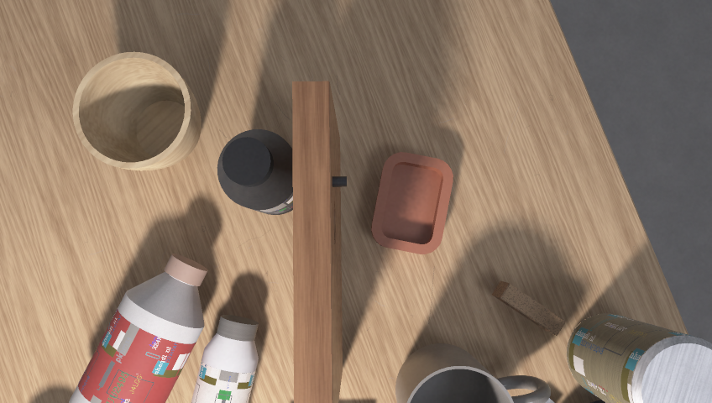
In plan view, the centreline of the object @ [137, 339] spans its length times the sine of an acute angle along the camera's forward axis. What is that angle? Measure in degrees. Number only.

63

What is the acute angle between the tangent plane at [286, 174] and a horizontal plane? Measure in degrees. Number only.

60

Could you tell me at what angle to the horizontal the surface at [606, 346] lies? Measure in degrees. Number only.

90

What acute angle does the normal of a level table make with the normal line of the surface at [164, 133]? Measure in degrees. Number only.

0

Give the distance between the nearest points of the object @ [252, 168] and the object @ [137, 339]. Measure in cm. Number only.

6

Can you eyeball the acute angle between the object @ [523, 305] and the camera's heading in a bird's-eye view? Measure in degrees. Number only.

52

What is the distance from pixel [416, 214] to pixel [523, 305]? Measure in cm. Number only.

11

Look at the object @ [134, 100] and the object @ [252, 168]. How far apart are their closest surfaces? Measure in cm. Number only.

3

